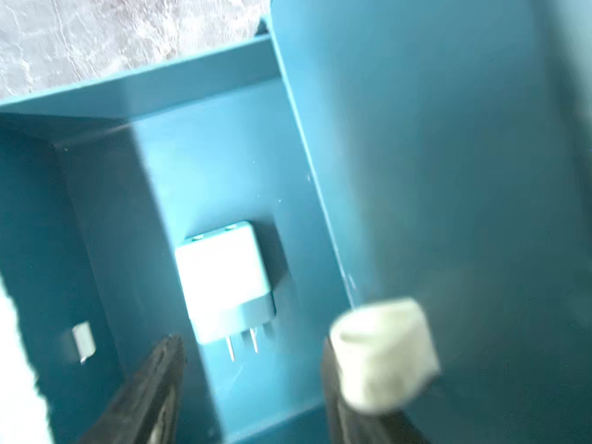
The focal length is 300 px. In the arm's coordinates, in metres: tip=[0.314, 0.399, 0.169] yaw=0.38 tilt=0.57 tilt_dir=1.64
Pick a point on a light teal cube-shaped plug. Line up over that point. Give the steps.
Light teal cube-shaped plug: at (224, 278)
Spot straight below the gripper: (234, 300)
Error right in the image ≈ -0.006 m
Error up in the image ≈ 0.010 m
Image right, in the arm's axes = (cos(yaw), sin(yaw)) = (cos(0.38), sin(0.38)) = (0.929, 0.371)
Image up, in the arm's axes = (-sin(yaw), cos(yaw)) = (-0.371, 0.929)
Move = error right × image right + error up × image up = -0.006 × (0.929, 0.371) + 0.010 × (-0.371, 0.929) = (-0.009, 0.007) m
New position = tip + move = (0.314, 0.399) + (-0.009, 0.007) = (0.305, 0.406) m
Length of the move = √((-0.009)² + 0.007²) = 0.011 m
Lined up before the move (within 0.02 m)? 0.011 < 0.02, so yes
